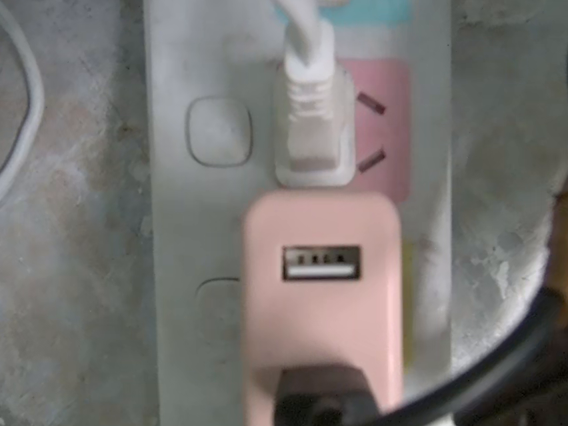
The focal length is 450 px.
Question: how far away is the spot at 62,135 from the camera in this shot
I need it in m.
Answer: 0.148 metres

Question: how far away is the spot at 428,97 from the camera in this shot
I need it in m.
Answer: 0.117 metres

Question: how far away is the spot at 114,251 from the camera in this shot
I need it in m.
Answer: 0.145 metres

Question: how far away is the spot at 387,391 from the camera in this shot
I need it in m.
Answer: 0.070 metres

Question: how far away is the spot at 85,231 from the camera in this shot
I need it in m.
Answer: 0.145 metres

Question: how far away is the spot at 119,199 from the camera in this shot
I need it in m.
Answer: 0.146 metres

